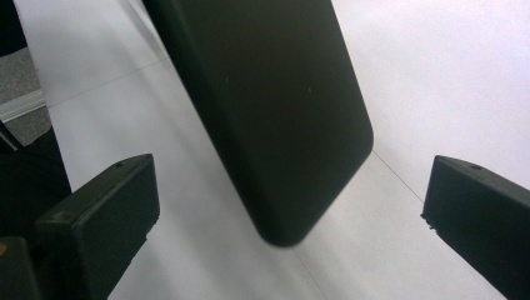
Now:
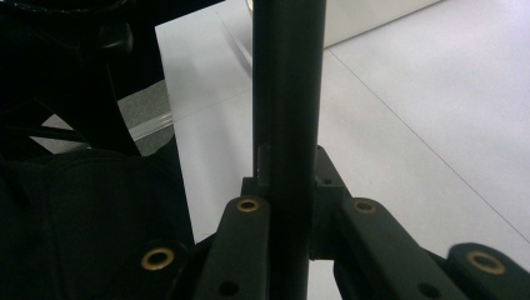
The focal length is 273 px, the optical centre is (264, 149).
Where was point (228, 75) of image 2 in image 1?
[119, 45]
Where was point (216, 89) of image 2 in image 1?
[106, 63]
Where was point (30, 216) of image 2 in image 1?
out of view
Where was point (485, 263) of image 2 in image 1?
on the gripper
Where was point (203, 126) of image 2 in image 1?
[91, 113]
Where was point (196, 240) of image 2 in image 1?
hidden
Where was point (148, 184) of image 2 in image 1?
[15, 196]
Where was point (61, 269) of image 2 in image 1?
out of view
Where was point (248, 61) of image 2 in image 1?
[145, 28]
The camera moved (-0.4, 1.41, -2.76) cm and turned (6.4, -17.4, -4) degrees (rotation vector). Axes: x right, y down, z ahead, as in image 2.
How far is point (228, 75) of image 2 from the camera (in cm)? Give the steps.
Match in image 1: (119, 45)
Lens distortion: small
Corrected for the turn = (119, 45) rotated by (-6.4, 17.4, 4) degrees = (221, 81)
Parallax in x = 221 − 228 = -7 px, too small to triangulate
Estimated depth ≈ 33.9 cm
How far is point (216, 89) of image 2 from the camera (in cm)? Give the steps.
Match in image 1: (106, 63)
Lens distortion: small
Corrected for the turn = (106, 63) rotated by (-6.4, 17.4, 4) degrees = (210, 96)
Parallax in y = 96 − 89 = 7 px, too small to triangulate
Estimated depth ≈ 32.8 cm
